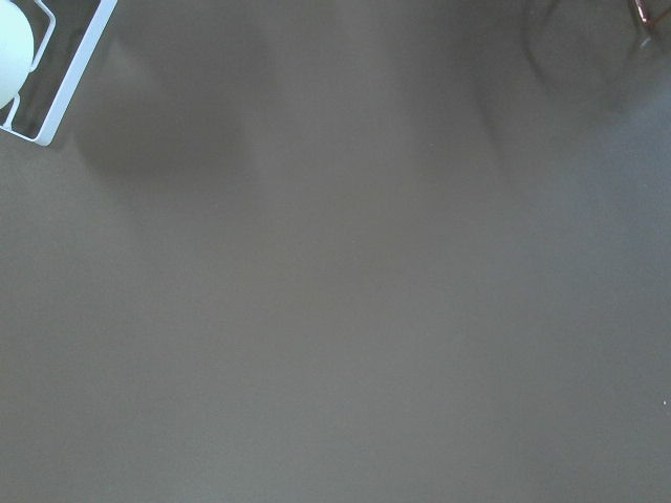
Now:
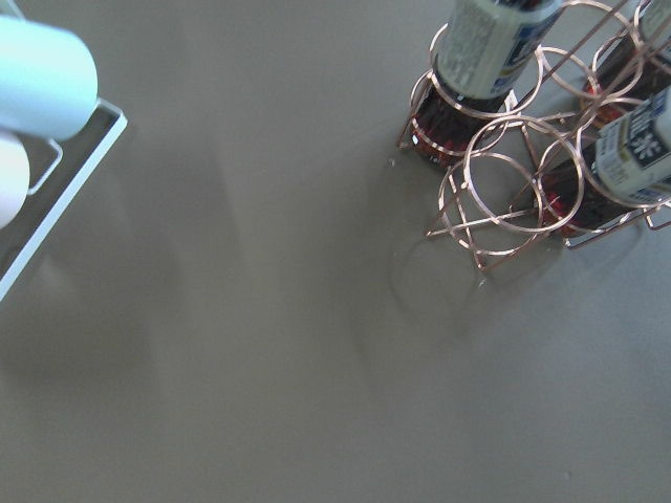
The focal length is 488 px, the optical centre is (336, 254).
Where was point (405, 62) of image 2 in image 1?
out of view
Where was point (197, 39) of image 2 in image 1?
out of view
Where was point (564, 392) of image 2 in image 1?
out of view
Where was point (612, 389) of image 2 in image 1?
out of view
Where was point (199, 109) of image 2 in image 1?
out of view
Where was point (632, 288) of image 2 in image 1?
out of view
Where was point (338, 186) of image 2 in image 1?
out of view
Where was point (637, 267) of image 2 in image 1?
out of view
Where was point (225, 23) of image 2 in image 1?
out of view
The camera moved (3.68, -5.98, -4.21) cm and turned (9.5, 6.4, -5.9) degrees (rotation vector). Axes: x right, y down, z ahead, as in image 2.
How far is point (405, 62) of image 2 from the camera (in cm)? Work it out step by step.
In image 1: out of view, so can't triangulate
Depth by eye ≈ 41.9 cm
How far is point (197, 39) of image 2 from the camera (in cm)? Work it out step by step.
In image 1: out of view, so can't triangulate
Depth by eye ≈ 41.1 cm
